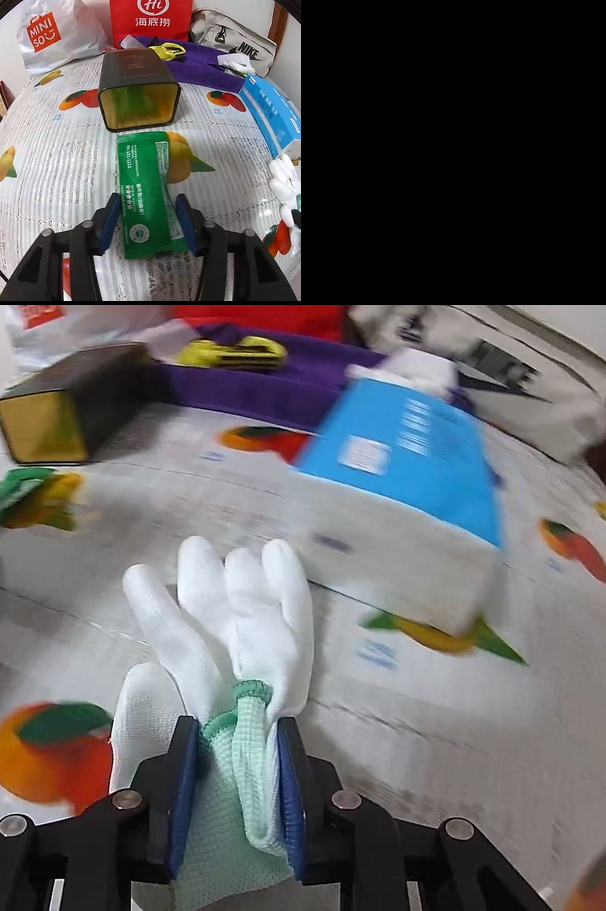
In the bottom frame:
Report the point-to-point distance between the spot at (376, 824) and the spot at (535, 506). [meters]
roughly 0.301 meters
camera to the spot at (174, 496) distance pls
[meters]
roughly 0.201 meters
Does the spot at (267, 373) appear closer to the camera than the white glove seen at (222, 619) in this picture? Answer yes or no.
no
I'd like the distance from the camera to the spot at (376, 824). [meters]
roughly 0.067 meters
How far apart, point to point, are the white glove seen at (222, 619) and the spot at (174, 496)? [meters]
roughly 0.102 meters
